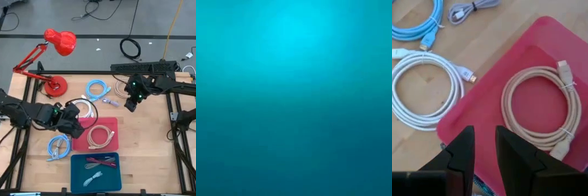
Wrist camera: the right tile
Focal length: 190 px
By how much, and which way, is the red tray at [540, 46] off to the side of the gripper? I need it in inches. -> Right: 5 in.
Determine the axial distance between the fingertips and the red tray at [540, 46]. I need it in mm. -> 264 mm.
